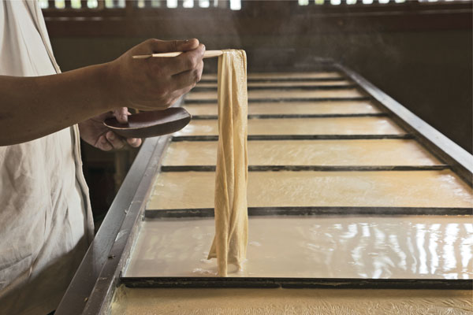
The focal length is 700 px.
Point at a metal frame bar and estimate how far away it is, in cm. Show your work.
Location: (303, 283)
Endpoints: (121, 281), (471, 283)
Size in pixels = √((471 - 121)² + (283 - 281)²) = 350 px
Actual size ≈ 43.2 cm
Depth = focal length · actual size / size in pixels = 700 · 43.2 / 350 = 86.4 cm
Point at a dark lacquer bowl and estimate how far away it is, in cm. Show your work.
Location: (150, 123)
Endpoints: (106, 127), (191, 117)
Size in pixels = √((191 - 106)² + (127 - 117)²) = 86 px
Actual size ≈ 12.1 cm
Depth = focal length · actual size / size in pixels = 700 · 12.1 / 86 = 98.5 cm
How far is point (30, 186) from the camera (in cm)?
89.3
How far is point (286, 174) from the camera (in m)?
1.27
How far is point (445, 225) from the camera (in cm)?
102.6
